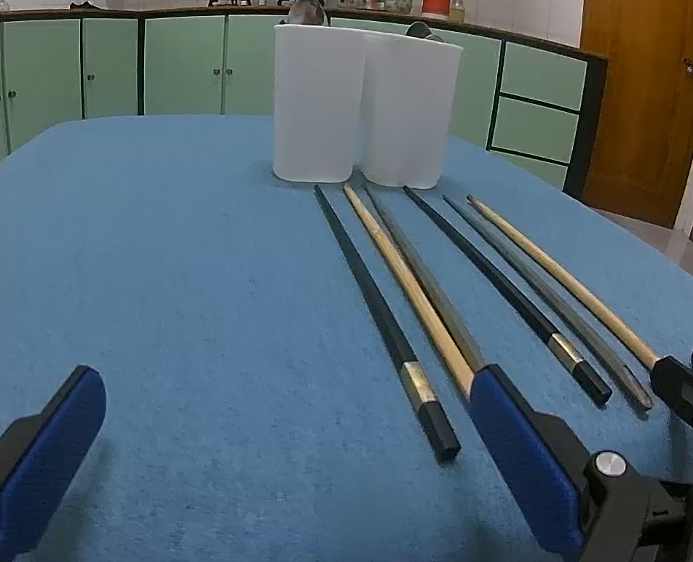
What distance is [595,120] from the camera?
1.60m

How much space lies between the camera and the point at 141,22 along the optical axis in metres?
1.73

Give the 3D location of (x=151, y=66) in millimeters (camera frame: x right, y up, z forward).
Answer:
(-930, 1042, 1843)

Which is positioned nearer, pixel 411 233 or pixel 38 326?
pixel 38 326

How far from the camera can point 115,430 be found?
0.12 metres

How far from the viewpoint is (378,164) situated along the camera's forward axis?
357 millimetres

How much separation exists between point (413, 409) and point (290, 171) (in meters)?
0.25

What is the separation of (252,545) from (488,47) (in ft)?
6.12

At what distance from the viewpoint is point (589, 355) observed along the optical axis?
17.9cm

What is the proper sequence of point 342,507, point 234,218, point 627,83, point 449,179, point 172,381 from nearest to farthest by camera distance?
point 342,507
point 172,381
point 234,218
point 449,179
point 627,83

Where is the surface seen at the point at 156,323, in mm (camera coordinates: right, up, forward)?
(-75, -18, 166)

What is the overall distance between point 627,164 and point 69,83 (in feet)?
9.30

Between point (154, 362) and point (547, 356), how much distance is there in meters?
0.16

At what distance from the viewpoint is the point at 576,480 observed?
0.228ft

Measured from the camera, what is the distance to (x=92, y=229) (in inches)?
9.02

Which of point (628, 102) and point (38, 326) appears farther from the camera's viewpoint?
point (628, 102)

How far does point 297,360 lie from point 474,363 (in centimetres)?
6.7

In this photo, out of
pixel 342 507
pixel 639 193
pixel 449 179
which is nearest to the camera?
pixel 342 507

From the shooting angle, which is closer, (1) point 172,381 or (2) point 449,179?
(1) point 172,381

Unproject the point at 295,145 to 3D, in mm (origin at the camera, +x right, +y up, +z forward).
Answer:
(-38, 105, 333)

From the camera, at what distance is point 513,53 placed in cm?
154.7

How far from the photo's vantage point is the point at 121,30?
163.6 centimetres

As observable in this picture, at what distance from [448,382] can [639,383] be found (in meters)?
0.09
